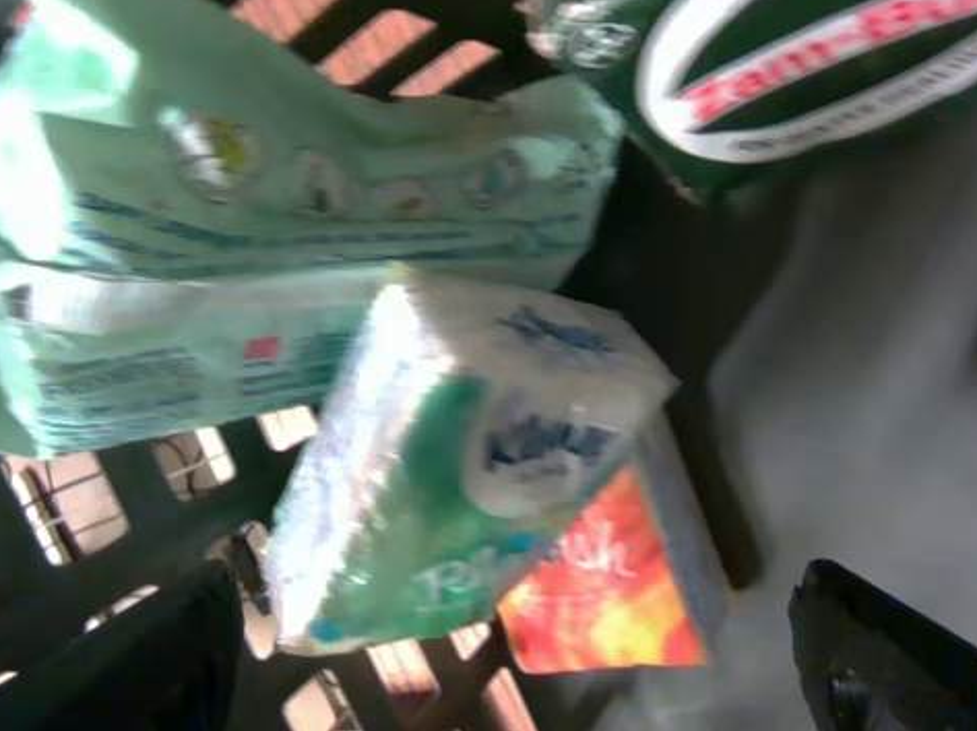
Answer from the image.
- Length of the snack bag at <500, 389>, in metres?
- roughly 0.068 meters
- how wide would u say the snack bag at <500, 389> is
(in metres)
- roughly 0.047 meters
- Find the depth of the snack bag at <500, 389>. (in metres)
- roughly 0.098 meters
